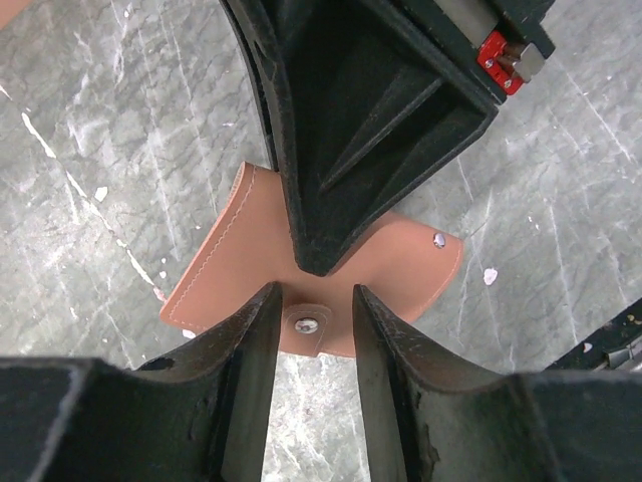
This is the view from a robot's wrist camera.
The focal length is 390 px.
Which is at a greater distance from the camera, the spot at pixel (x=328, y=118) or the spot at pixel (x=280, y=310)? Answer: The spot at pixel (x=280, y=310).
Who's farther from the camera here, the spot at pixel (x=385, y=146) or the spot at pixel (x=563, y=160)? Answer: The spot at pixel (x=563, y=160).
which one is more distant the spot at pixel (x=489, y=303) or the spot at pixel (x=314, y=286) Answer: The spot at pixel (x=489, y=303).
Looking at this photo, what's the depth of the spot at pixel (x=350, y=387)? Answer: 24.8 cm.
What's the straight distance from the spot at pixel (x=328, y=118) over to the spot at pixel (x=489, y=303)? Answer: 19.0 cm.
